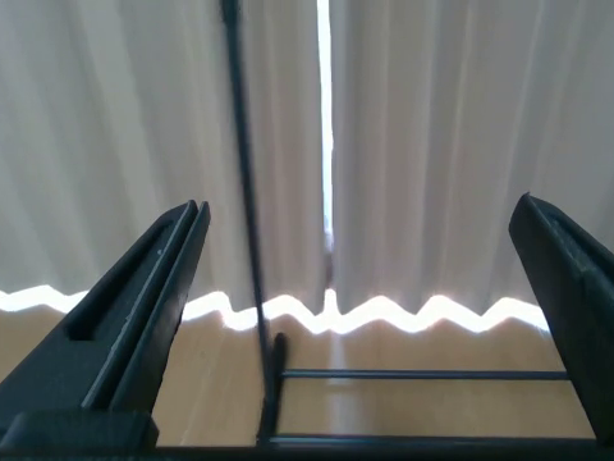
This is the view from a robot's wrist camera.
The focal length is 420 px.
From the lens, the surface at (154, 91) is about 85.0 cm away.
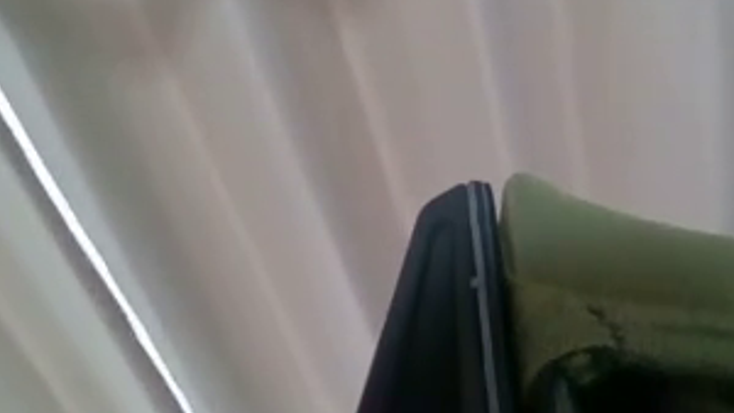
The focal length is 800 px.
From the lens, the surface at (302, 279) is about 77.4 cm away.
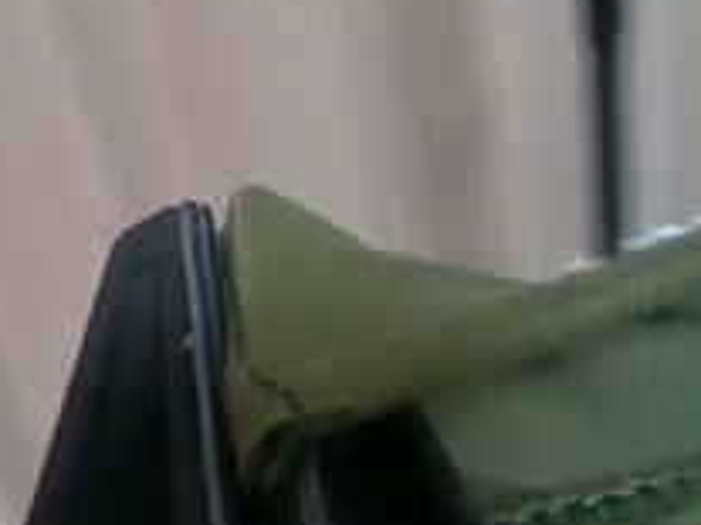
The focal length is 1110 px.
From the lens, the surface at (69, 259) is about 82.1 cm away.
